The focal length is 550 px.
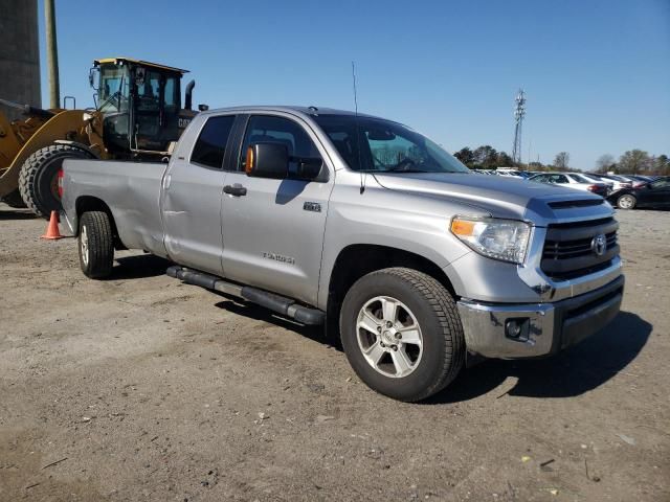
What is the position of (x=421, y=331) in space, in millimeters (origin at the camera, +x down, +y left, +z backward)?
(486, -524, -3354)

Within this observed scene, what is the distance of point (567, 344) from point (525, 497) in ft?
3.33

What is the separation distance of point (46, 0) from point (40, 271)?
17290 mm

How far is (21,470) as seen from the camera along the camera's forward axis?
274 cm

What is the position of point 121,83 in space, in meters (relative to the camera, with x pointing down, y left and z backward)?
(-3.69, 4.67, -12.12)

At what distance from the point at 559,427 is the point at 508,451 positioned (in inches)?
18.8

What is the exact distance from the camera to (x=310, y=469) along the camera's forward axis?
9.25 ft

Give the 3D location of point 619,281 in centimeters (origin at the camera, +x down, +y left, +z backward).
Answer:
(22, -203, -394)

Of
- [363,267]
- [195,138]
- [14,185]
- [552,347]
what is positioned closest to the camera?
[552,347]

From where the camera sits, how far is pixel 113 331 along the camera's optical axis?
4.87 meters

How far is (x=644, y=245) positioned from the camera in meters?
10.9

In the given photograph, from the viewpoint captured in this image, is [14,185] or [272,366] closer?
[272,366]

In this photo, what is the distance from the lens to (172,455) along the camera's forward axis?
9.55 feet

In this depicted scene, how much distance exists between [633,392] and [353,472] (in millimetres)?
2199

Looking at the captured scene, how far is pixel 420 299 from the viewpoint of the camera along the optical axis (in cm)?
332

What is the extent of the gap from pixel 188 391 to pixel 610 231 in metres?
3.14

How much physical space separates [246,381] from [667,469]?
256cm

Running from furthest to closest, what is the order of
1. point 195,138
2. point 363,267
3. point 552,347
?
point 195,138 → point 363,267 → point 552,347

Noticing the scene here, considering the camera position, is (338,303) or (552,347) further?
(338,303)

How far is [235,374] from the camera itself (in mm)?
3979

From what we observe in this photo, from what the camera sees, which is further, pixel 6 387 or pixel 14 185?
pixel 14 185

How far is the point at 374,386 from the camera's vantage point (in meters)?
3.67

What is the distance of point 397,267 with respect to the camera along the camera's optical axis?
3730 mm
